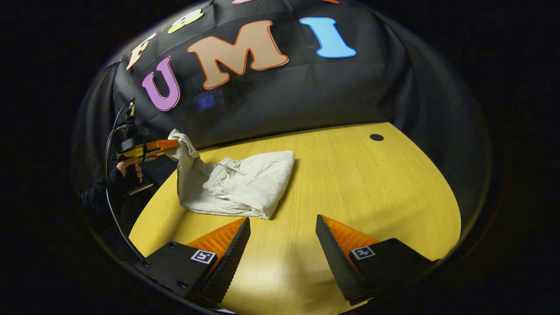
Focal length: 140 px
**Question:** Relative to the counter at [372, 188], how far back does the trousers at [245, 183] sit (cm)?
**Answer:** around 8.9 centimeters

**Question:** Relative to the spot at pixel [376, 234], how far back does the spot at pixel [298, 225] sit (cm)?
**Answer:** around 7.8 centimeters

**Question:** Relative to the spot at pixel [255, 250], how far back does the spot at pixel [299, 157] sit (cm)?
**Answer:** around 24.3 centimeters

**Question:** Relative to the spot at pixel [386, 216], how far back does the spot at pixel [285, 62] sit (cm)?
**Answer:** around 21.1 centimeters

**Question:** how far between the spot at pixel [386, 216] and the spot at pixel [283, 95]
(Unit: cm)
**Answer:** around 57.3 centimeters

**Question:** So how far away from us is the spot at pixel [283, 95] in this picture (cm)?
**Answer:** around 51.7 centimeters

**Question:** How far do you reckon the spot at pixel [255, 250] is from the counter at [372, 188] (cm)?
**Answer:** around 30.7 centimeters

